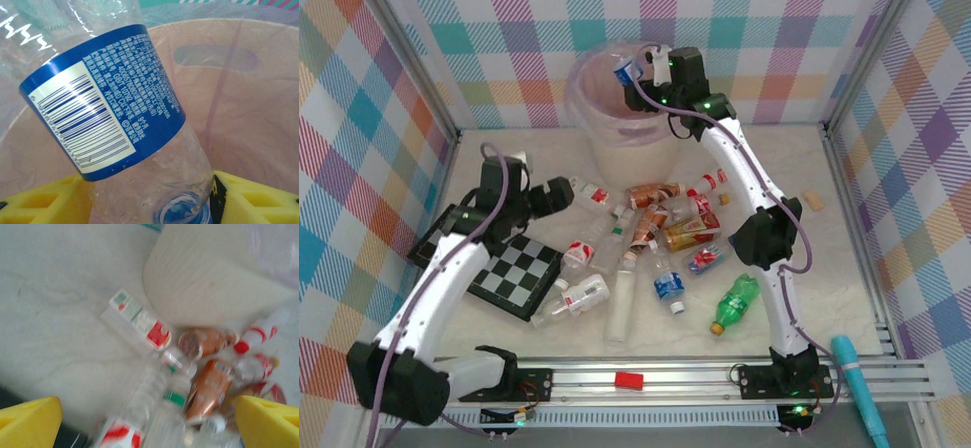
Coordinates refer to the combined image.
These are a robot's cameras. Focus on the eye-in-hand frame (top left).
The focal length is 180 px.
The gripper must shift which way to line up with the bottle at [117, 107], left or right?
Answer: Left.
wrist camera vertical offset from the tool axis to the bottle at [117, 107]
Measure in millimetres.
Answer: 45 mm up.
lateral/vertical alignment correction for the glossy blue printed label at [140, 70]
Measure in millimetres.
Answer: 4 mm left, then 56 mm up.
